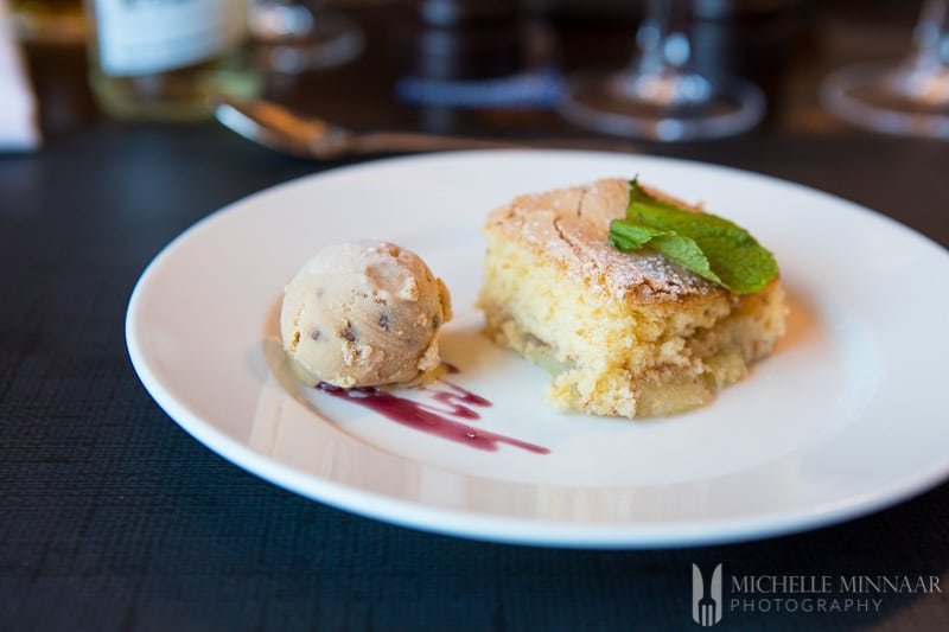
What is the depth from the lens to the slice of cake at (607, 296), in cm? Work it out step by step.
Edges: (476, 302), (786, 303)
Actual size parallel to the image plane ~ 8.4 cm
Apparent size = sqrt((786 - 476)**2 + (303 - 302)**2) = 310 px
Focal length ~ 1450 px
Distance = focal length * actual size / apparent size = 1450 * 8.4 / 310 = 39.3 cm
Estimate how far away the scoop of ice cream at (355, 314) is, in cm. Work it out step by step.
Edges: (278, 317), (451, 317)
Actual size parallel to the image plane ~ 4.5 cm
Apparent size = 451 - 278 = 173 px
Distance = focal length * actual size / apparent size = 1450 * 4.5 / 173 = 37.7 cm
